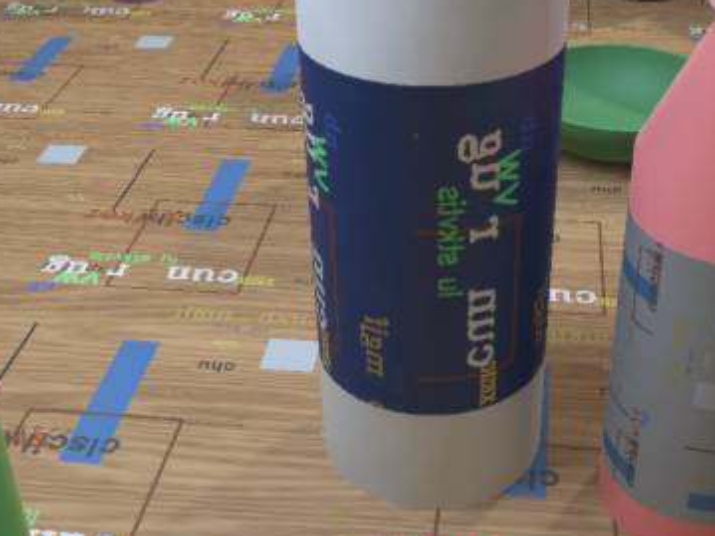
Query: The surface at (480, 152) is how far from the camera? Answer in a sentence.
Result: The distance between the lens and the surface at (480, 152) is 294 mm.
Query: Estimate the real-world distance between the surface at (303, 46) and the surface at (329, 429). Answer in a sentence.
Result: A string stretched from the surface at (303, 46) to the surface at (329, 429) would measure 137 mm.
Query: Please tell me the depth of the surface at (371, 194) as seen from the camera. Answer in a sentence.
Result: Seen from the camera, the surface at (371, 194) lies at a depth of 304 mm.
